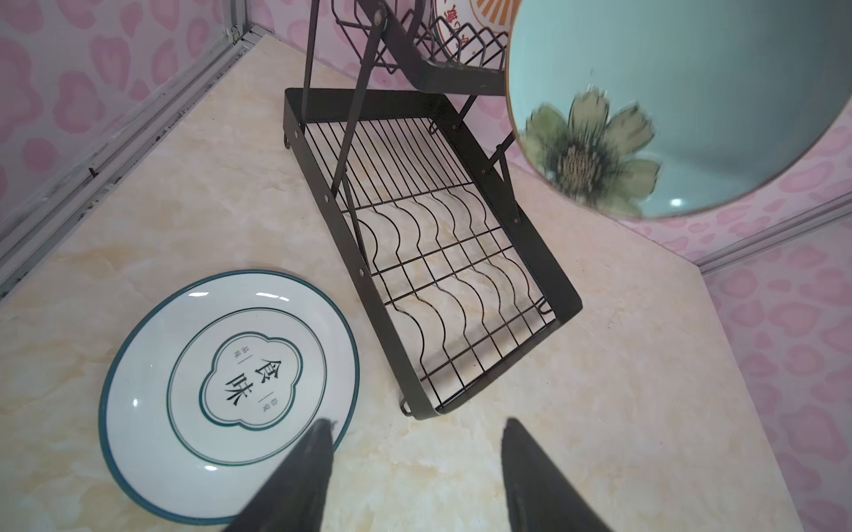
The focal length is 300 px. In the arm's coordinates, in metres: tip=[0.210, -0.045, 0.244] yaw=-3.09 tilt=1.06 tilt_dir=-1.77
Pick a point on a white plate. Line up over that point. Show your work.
White plate: pixel (235, 364)
Going straight down, the gripper lands at: (311, 451)
Offset right in the image ~ -0.081 m
Offset up in the image ~ 0.067 m
Image right, in the arm's axes = (cos(yaw), sin(yaw)) = (cos(-3.09), sin(-3.09)) = (-0.999, -0.052)
Image up, in the arm's axes = (-sin(yaw), cos(yaw)) = (0.052, -0.999)
Move = offset right * image right + offset up * image up = -0.081 * (-0.999, -0.052) + 0.067 * (0.052, -0.999) = (0.084, -0.063) m
New position = tip + move = (0.210, -0.045) + (0.084, -0.063) = (0.294, -0.108) m
Distance to move = sqrt(0.084**2 + (-0.063)**2) = 0.105 m
Lined up already (within 0.02 m)? 0.105 >= 0.02, so no
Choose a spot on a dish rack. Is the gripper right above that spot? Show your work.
Dish rack: pixel (466, 291)
Going straight down, the gripper lands at: (311, 451)
Offset right in the image ~ 0.184 m
Offset up in the image ~ 0.187 m
Image right, in the arm's axes = (cos(yaw), sin(yaw)) = (cos(-3.09), sin(-3.09)) = (-0.999, -0.052)
Image up, in the arm's axes = (-sin(yaw), cos(yaw)) = (0.052, -0.999)
Move = offset right * image right + offset up * image up = 0.184 * (-0.999, -0.052) + 0.187 * (0.052, -0.999) = (-0.174, -0.196) m
New position = tip + move = (0.210, -0.045) + (-0.174, -0.196) = (0.036, -0.241) m
Distance to move = sqrt((-0.174)**2 + (-0.196)**2) = 0.262 m
Lined up (within 0.02 m)? 0.262 >= 0.02, so no
